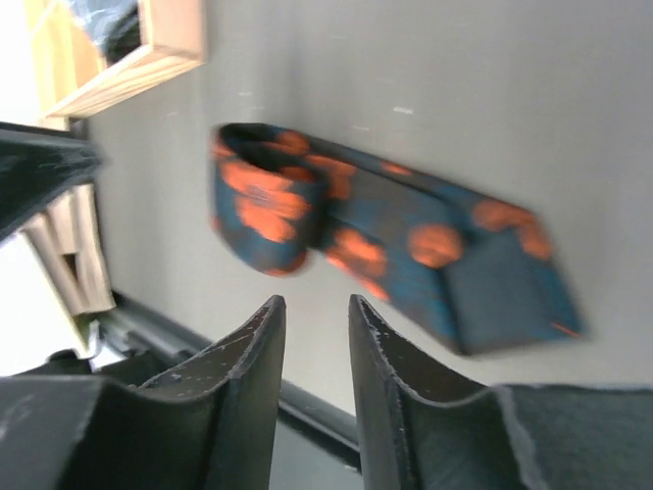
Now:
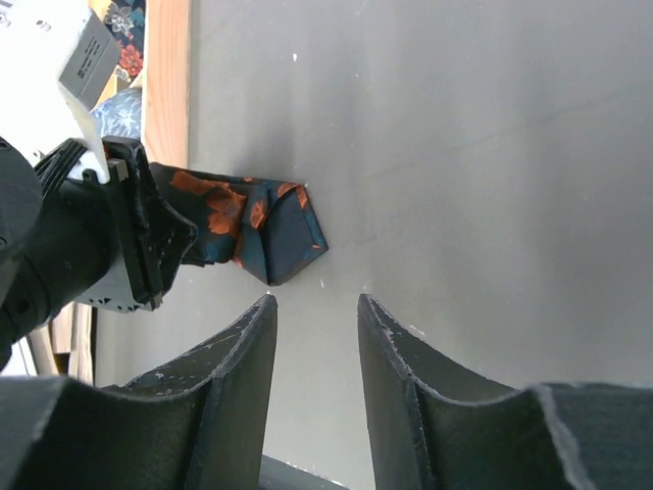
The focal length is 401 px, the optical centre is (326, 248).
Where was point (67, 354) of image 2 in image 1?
[75, 254]
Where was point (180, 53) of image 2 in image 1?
out of view
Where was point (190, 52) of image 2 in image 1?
out of view
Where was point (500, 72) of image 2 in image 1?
out of view
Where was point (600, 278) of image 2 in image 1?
out of view
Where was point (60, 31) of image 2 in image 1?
out of view
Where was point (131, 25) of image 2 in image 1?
out of view
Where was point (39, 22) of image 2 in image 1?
out of view
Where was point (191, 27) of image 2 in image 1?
out of view
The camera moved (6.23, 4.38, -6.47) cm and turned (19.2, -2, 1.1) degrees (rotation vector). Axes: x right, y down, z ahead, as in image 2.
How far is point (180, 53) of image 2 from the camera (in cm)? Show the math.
In image 1: out of view, so can't triangulate
Estimated depth ≈ 45.5 cm
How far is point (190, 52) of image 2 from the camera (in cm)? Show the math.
In image 1: out of view, so can't triangulate
Estimated depth ≈ 46.4 cm
